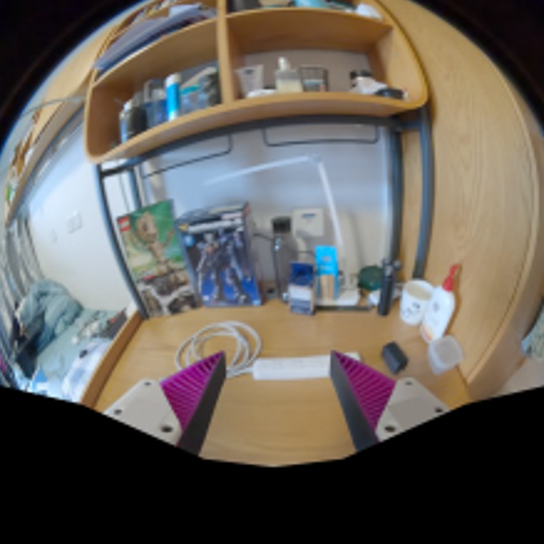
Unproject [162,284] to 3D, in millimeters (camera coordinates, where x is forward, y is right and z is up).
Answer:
(631, -348, -40)

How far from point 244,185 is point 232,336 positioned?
1.511 feet

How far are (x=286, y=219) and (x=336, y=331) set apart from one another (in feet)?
1.035

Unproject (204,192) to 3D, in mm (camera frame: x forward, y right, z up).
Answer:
(670, -225, 265)

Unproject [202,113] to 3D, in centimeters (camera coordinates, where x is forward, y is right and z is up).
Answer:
(31.4, -13.3, 30.2)

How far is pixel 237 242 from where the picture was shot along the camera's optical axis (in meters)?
0.552

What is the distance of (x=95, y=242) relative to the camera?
799mm

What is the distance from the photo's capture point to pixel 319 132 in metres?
0.547

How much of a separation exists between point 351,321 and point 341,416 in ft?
0.898

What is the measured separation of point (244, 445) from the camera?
0.966 feet

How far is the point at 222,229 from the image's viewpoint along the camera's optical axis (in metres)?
0.536

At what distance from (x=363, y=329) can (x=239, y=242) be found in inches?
15.46

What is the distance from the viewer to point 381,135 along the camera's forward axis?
0.527 metres

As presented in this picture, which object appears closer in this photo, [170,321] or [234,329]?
[234,329]

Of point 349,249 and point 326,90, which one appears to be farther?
point 349,249

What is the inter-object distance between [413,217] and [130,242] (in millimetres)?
862

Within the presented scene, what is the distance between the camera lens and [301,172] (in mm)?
623

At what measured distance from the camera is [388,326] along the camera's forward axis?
1.642 ft

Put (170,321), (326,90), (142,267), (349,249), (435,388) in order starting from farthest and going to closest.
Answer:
(349,249)
(170,321)
(142,267)
(326,90)
(435,388)

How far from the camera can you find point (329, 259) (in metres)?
0.544

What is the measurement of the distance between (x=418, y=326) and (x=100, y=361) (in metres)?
0.898

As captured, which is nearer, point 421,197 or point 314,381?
point 314,381

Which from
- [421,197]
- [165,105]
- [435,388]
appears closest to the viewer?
[435,388]
